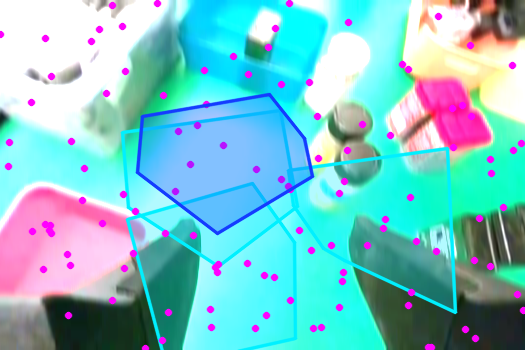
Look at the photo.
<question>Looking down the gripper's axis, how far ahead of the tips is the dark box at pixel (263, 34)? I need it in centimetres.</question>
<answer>Estimated 32.9 centimeters.</answer>
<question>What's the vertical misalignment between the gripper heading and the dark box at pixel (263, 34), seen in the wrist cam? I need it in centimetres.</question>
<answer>Moving 9.0 centimeters up aligns it.</answer>
